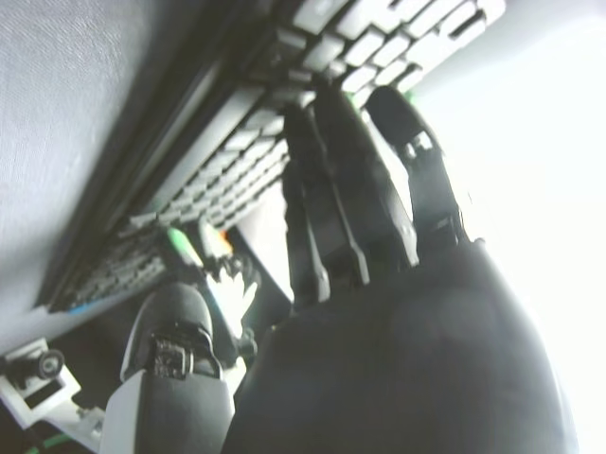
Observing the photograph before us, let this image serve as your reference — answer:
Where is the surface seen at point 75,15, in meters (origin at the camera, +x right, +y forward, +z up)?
(-0.065, 0.079, 0.059)

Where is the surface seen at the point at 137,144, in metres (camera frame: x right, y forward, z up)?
(-0.087, 0.145, 0.046)

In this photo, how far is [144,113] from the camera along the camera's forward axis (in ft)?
0.44

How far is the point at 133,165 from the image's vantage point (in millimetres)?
152

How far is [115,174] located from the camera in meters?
0.16

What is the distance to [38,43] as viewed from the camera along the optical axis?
0.261 ft

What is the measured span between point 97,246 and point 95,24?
0.578 feet

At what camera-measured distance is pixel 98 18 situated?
0.08 meters

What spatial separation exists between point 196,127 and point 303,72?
0.05 meters

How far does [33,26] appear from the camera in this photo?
75 millimetres

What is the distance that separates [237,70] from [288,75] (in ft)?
0.07

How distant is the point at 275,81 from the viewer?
0.13 meters

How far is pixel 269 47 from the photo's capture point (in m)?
0.11

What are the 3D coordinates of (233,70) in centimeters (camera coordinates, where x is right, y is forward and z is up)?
(-3.4, 11.6, 6.4)

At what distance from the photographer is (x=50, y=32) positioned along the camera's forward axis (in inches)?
3.11
